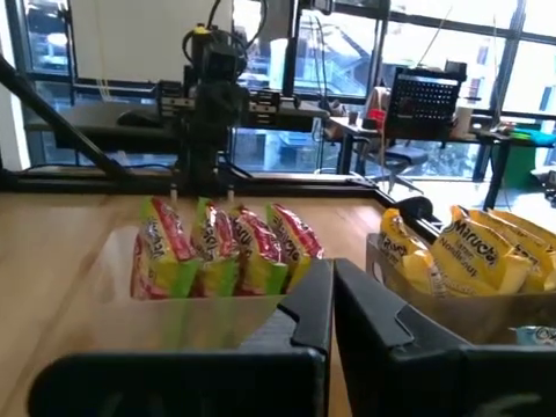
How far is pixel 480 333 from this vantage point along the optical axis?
0.330 meters

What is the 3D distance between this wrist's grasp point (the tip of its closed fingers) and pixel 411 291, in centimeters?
23.9

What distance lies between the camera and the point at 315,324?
6.6 centimetres

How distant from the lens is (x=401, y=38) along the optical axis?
3557mm

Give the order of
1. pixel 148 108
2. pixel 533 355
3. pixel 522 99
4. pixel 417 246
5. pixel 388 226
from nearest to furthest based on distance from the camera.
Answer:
pixel 533 355 < pixel 417 246 < pixel 388 226 < pixel 148 108 < pixel 522 99

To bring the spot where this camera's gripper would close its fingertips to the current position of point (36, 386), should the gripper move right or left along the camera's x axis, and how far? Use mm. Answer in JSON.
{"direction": "left", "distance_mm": 40}

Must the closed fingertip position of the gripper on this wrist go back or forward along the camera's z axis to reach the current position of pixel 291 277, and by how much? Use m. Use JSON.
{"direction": "forward", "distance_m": 0.199}

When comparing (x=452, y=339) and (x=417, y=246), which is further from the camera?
(x=417, y=246)

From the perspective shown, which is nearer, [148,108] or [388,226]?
[388,226]

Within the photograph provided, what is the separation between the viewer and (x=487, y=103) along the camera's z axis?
3864 millimetres

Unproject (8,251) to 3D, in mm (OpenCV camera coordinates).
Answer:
(-337, 55, 489)

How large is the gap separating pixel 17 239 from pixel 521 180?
5.040 meters

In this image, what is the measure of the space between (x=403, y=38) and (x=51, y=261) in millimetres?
3826

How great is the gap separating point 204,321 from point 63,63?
357.1 cm

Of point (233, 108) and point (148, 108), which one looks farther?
point (148, 108)

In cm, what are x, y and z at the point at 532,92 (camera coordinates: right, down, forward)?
(275.2, -126.1, 388.4)

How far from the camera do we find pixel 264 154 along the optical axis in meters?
3.645

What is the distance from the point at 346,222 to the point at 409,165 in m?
3.311

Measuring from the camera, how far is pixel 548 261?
0.321 metres

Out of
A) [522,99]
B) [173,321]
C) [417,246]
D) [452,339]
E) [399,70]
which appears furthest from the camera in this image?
[522,99]

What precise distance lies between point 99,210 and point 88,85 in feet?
9.671

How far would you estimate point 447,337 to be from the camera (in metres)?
0.060

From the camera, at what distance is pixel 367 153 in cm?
367.4

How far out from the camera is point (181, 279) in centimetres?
28.9

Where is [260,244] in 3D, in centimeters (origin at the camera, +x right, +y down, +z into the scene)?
(-1.4, 3.0, 31.0)

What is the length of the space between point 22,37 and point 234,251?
143.89 inches

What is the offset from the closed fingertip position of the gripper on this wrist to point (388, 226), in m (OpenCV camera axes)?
(0.101, 0.000, 0.286)
